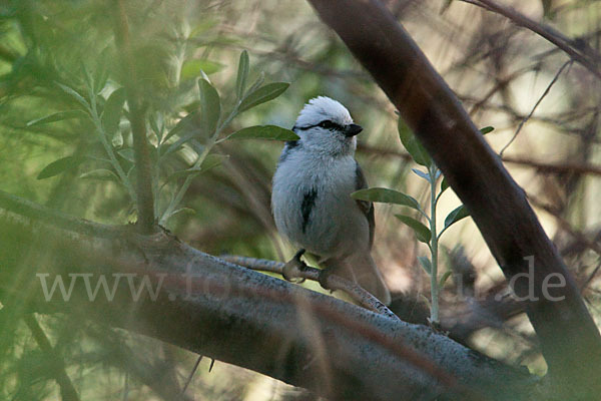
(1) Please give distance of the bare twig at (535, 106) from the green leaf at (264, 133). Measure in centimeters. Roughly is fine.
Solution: 15cm
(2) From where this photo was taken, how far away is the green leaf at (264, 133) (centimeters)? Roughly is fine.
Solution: 50cm
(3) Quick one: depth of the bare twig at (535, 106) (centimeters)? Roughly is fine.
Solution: 52cm
